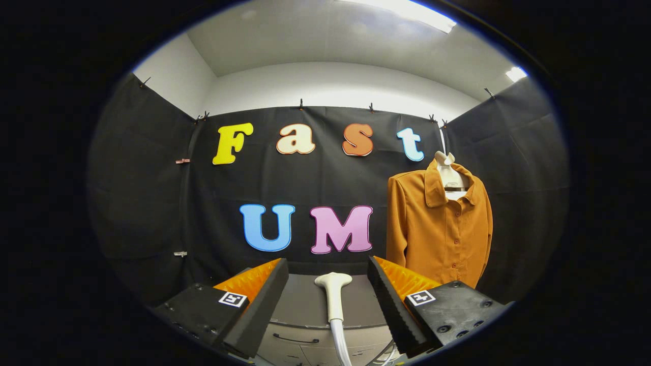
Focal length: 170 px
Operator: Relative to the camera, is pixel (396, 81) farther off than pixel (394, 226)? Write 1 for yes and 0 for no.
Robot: 1
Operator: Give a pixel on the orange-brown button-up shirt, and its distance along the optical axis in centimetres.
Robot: (440, 229), 39 centimeters
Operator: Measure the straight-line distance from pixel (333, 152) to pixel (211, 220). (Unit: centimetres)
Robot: I'd say 94 centimeters.
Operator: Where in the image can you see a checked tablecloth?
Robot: I can't tell, because I don't see any checked tablecloth.
